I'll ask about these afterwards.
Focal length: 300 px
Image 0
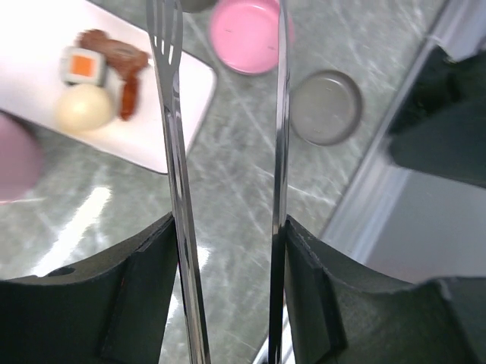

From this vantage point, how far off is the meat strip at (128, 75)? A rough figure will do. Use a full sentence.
The image puts the meat strip at (128, 75) at a depth of 0.36 m.
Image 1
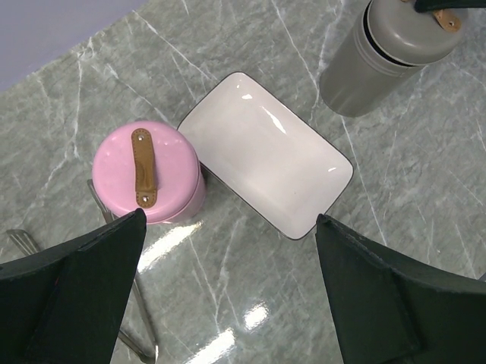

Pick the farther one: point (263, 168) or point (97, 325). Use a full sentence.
Between point (263, 168) and point (97, 325), the greater distance from the camera belongs to point (263, 168).
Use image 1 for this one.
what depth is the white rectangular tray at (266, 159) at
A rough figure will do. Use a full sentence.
Relative to the camera, the white rectangular tray at (266, 159) sits at a depth of 0.46 m.
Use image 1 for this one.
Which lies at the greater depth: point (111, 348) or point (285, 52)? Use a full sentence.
Comparing point (285, 52) and point (111, 348), the more distant object is point (285, 52).
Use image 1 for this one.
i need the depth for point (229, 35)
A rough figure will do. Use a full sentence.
The z-distance from the camera to point (229, 35) is 0.51 m.
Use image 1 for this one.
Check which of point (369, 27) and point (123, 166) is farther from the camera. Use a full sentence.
Comparing point (123, 166) and point (369, 27), the more distant object is point (369, 27).
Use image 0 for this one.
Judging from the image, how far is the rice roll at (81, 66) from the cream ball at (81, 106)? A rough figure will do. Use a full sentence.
A string stretched from the rice roll at (81, 66) to the cream ball at (81, 106) would measure 0.05 m.
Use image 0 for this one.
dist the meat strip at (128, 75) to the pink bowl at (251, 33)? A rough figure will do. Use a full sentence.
The distance separating the meat strip at (128, 75) and the pink bowl at (251, 33) is roughly 0.18 m.
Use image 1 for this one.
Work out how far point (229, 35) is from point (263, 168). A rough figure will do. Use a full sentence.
Taking depth into account, point (229, 35) and point (263, 168) are 0.24 m apart.
